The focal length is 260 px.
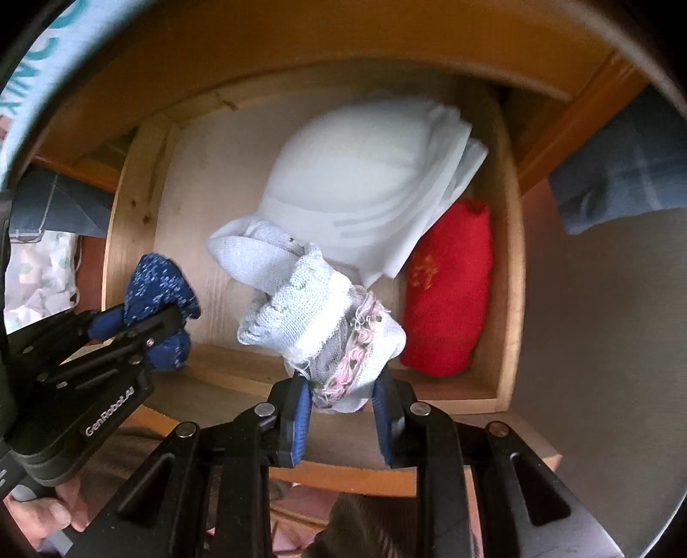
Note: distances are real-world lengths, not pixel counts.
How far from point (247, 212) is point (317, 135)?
10.6cm

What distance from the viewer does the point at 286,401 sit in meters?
0.084

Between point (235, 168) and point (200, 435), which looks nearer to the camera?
point (200, 435)

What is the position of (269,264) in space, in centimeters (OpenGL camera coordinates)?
(-3.2, 1.1, -11.2)

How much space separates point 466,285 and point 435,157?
9.0cm

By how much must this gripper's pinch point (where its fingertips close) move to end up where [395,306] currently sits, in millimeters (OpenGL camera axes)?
(42, 23, -83)

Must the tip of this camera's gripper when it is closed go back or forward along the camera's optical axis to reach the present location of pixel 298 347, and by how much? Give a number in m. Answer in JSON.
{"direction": "back", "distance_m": 0.031}

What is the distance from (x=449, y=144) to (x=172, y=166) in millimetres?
304

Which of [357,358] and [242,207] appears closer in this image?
[357,358]

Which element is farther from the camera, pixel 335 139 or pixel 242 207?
pixel 242 207

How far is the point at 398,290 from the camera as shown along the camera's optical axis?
0.698 ft

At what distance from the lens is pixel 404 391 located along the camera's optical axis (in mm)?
91

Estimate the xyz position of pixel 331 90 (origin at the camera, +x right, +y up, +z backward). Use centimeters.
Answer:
(-1.2, 20.6, -21.8)

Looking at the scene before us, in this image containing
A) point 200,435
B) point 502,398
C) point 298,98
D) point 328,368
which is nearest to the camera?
point 200,435

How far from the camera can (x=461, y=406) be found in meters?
0.150

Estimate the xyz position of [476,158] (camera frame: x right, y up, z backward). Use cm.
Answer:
(9.6, 9.5, -15.6)

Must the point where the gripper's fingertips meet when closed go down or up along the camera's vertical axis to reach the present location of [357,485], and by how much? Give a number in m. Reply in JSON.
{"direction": "down", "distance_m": 0.047}

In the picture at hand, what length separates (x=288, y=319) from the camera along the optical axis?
0.322 feet

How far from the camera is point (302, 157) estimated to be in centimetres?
16.6

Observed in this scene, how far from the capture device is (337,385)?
0.099m

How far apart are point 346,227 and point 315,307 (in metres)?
0.085

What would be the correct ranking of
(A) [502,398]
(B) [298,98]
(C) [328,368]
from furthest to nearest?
(B) [298,98] → (A) [502,398] → (C) [328,368]

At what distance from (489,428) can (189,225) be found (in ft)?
0.975

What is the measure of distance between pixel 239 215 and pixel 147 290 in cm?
12.1

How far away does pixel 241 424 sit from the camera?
0.069m

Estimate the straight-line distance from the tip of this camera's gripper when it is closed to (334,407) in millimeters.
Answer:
30

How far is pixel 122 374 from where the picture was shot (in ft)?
0.280
